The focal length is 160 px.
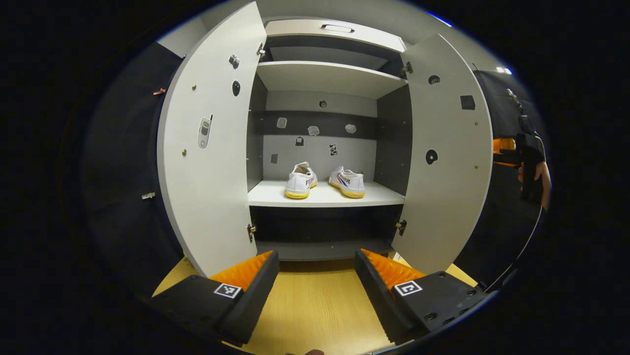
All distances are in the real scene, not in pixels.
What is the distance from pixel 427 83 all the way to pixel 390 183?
1.389ft

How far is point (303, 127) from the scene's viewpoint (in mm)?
626

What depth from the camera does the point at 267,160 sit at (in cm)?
64.3

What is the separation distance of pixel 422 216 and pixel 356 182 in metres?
0.22

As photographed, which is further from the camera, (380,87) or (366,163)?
(366,163)

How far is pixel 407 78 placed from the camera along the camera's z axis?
34.8 centimetres

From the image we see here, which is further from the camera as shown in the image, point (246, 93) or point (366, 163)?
point (366, 163)

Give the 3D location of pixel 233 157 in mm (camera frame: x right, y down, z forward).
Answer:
(-167, -50, 289)

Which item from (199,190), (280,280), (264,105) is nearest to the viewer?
(199,190)

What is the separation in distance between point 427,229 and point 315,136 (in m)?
0.55

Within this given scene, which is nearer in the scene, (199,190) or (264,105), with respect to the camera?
(199,190)

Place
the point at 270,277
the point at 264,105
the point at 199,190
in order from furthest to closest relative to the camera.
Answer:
the point at 264,105 > the point at 199,190 > the point at 270,277

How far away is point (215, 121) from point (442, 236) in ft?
1.70

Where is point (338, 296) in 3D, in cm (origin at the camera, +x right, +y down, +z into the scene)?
(7.4, 41.8, 35.7)

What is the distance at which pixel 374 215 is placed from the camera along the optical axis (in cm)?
62.6

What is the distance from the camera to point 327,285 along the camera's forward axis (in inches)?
16.12

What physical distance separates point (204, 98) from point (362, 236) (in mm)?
618

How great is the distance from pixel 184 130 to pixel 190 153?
3.5 centimetres

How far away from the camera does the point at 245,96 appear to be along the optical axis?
30.2 cm

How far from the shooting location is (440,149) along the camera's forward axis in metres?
0.28

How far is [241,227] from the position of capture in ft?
1.09

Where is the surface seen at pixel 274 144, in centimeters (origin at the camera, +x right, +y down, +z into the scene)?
(-16.9, -16.5, 63.2)

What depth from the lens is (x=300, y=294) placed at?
362 mm
